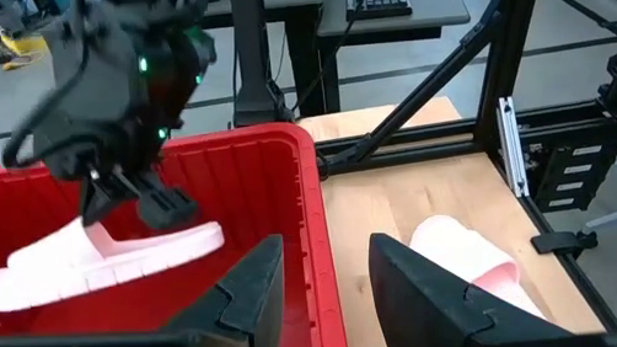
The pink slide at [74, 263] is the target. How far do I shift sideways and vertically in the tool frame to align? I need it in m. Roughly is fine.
Left 0.21 m, down 0.15 m
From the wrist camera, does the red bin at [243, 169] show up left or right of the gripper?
Left
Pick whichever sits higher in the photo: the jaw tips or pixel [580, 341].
The jaw tips
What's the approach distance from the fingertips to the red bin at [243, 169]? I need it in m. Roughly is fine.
Roughly 0.36 m
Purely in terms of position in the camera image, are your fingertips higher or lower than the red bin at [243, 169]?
Lower
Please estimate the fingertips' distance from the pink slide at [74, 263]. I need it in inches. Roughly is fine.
Roughly 14 in
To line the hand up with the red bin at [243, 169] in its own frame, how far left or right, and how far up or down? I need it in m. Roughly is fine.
Left 0.07 m, down 0.10 m
